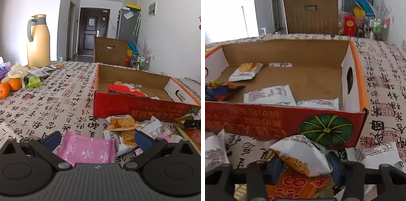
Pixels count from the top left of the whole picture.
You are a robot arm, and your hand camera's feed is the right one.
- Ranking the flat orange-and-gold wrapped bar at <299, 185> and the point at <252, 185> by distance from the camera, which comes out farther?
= flat orange-and-gold wrapped bar at <299, 185>
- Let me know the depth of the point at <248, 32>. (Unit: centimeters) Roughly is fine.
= 259
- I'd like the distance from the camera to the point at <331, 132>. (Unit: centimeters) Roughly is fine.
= 17
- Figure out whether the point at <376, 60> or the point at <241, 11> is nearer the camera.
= point at <376, 60>
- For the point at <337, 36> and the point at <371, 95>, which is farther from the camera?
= point at <337, 36>
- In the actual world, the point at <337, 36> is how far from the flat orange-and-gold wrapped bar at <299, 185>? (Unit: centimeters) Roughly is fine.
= 57
